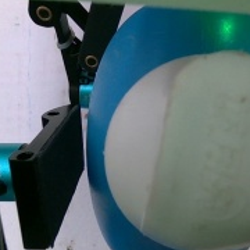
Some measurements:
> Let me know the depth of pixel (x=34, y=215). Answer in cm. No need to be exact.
8
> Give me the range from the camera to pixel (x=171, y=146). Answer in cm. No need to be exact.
5
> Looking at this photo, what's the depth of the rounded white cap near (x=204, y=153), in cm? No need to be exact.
5
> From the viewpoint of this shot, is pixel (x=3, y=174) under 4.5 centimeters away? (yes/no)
no
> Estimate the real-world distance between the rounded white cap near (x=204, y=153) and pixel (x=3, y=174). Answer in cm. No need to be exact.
5
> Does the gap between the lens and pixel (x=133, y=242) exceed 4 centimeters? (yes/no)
yes
